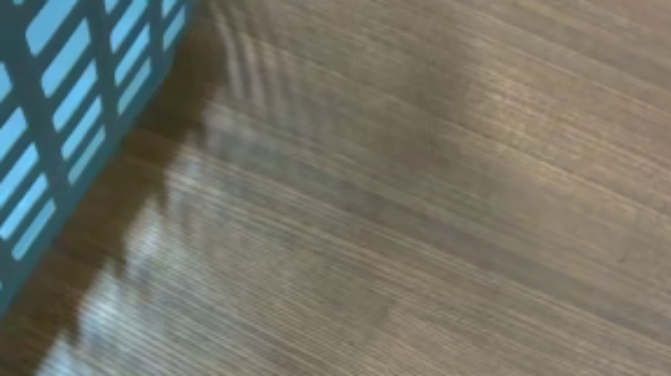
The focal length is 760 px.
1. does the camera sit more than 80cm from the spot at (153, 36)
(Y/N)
N
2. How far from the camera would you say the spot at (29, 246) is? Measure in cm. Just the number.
29.1
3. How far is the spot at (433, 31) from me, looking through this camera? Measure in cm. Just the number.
41.6
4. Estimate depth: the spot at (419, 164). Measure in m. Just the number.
0.378
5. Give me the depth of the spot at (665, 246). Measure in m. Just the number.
0.371
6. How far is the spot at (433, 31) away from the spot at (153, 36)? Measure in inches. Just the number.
6.4
